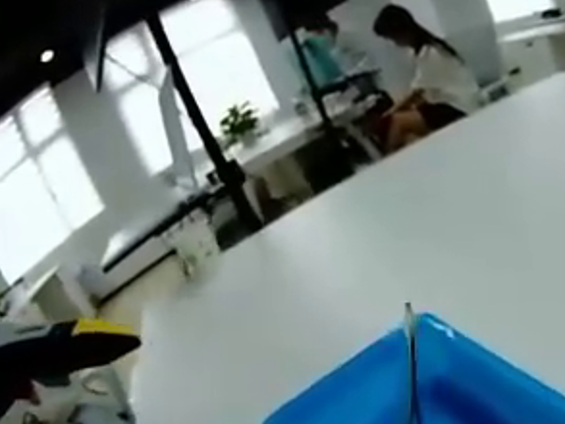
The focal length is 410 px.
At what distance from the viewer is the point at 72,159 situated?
4038mm

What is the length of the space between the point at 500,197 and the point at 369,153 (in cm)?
194.3

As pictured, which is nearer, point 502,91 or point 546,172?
point 546,172

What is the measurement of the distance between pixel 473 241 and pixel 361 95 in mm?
2072

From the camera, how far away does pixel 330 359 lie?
322mm

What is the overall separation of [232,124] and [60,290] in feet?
7.618

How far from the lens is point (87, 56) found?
38.03 inches

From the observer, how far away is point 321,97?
1880 mm

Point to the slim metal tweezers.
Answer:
[409, 328]

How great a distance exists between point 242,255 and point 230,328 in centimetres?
23.6

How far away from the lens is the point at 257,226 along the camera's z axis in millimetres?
980

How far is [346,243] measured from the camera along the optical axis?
518 mm

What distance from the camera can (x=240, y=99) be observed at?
4380 mm

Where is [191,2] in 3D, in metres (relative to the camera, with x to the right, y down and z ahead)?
(-1.174, -2.316, 4.122)

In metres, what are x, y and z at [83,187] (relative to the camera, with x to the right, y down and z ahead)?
(-2.221, -0.293, 4.107)

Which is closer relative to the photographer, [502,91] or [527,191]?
[527,191]

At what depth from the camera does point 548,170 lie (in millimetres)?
420
